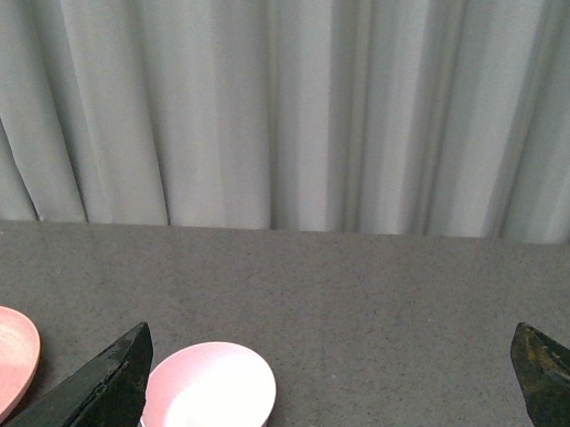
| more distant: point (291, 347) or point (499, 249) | point (499, 249) |
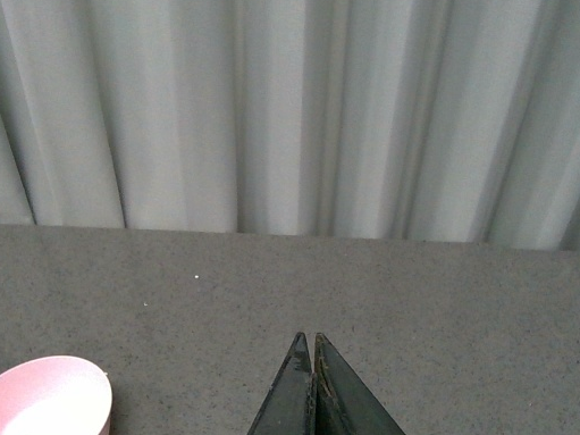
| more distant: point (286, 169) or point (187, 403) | point (286, 169) |
